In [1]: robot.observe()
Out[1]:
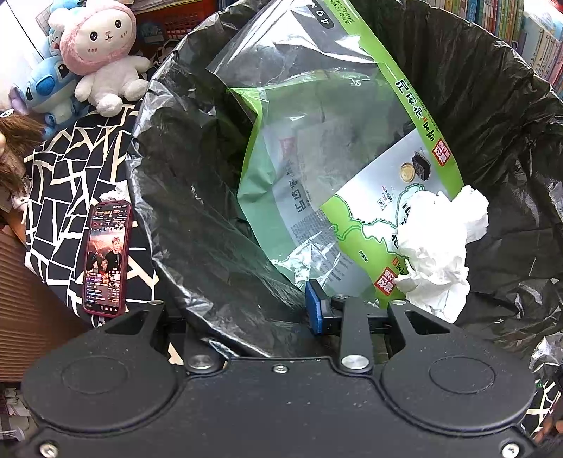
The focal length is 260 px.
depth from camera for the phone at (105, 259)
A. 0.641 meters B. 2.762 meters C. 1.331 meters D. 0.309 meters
D.
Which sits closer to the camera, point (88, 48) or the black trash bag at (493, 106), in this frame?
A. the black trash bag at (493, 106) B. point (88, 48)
A.
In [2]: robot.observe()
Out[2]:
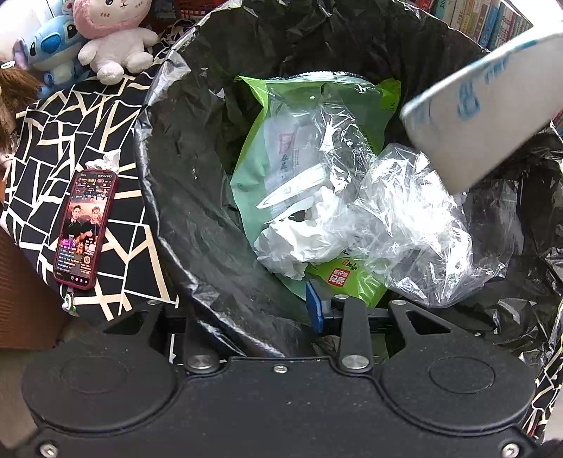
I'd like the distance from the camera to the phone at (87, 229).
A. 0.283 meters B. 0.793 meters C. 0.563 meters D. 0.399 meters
A.
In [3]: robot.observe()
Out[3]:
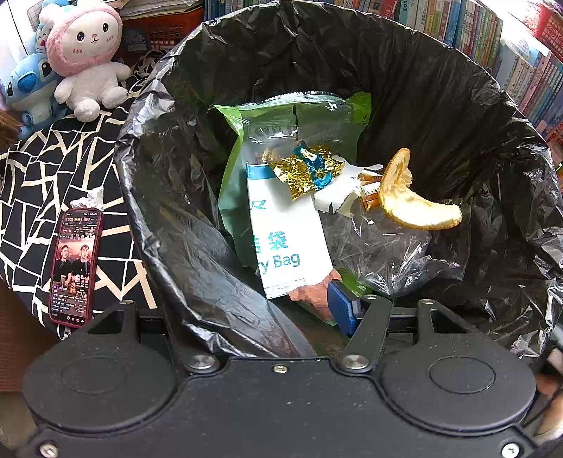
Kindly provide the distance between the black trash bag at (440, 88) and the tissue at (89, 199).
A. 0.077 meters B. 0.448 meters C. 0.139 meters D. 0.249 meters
B.
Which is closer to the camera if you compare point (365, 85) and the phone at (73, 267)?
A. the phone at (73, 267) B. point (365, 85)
B.
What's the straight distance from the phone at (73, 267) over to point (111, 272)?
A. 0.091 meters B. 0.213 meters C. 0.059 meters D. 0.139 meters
C.
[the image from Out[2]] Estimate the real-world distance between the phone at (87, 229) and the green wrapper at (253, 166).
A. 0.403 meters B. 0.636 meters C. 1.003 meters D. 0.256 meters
D.
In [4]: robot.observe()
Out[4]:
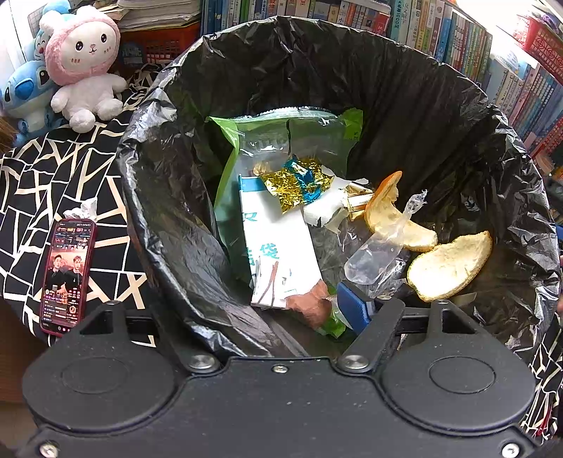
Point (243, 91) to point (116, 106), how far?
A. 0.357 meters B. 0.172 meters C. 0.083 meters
A.
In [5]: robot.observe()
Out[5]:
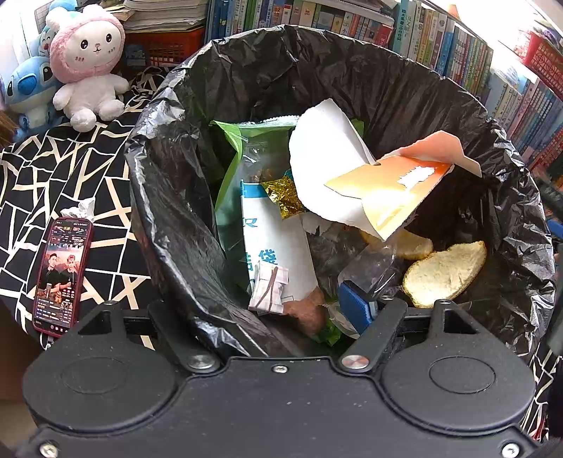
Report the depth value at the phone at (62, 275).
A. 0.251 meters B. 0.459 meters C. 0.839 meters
A.
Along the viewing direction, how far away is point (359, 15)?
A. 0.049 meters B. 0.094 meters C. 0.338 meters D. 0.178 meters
C.
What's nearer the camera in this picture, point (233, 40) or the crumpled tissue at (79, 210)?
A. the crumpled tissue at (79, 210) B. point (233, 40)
B.
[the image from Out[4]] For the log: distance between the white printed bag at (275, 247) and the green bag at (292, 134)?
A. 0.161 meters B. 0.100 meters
B.
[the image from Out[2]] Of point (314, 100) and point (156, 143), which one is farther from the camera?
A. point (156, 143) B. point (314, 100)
B.
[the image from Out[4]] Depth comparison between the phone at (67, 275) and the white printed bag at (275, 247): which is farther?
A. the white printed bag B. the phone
B.
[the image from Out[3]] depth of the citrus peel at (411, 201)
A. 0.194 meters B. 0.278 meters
A.
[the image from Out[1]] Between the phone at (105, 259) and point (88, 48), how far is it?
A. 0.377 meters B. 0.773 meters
A.
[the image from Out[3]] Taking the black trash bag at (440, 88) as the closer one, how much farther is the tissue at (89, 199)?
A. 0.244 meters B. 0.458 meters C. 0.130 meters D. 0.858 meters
C.
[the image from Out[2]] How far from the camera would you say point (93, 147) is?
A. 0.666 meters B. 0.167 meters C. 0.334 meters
C.
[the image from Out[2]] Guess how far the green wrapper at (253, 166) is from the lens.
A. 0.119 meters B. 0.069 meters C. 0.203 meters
C.
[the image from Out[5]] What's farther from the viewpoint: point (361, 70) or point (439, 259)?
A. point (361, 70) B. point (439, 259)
A.
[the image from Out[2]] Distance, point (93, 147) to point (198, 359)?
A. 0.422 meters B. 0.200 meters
A.
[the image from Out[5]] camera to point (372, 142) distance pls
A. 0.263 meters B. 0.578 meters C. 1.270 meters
A.
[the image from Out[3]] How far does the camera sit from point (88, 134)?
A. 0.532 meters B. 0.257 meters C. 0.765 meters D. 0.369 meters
D.
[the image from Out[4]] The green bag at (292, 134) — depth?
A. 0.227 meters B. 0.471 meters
A.
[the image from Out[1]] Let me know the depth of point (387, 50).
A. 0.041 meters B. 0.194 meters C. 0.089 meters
B.
